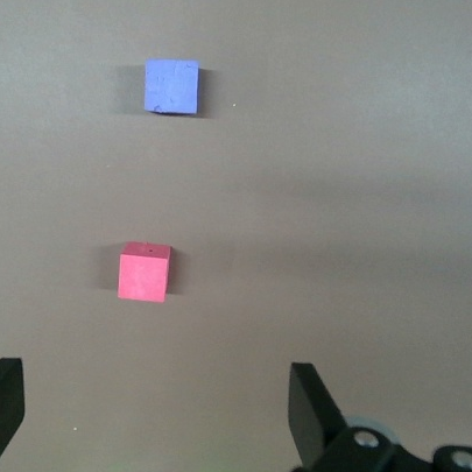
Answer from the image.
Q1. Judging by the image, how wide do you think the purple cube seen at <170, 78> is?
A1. About 6.0 cm

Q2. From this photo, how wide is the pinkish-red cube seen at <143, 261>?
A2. About 6.2 cm

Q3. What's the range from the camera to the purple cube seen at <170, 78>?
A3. About 52.3 cm

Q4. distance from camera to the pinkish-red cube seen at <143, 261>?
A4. About 57.1 cm

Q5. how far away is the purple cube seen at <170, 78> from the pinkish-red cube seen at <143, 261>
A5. About 22.5 cm

